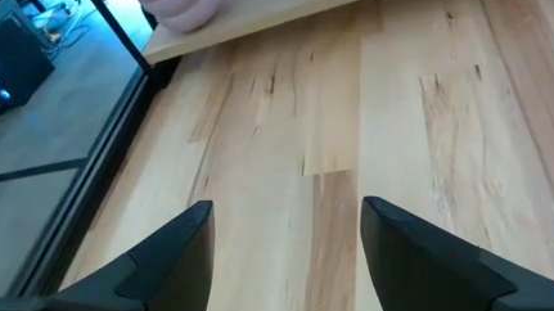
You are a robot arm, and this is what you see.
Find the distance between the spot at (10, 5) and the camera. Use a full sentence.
From where the picture was taken, the spot at (10, 5) is about 298.9 centimeters away.
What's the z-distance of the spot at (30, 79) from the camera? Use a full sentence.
As far as I can tell, the spot at (30, 79) is 297.0 centimeters from the camera.
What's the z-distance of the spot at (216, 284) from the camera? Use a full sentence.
Along the camera's viewing axis, the spot at (216, 284) is 25.7 centimeters out.
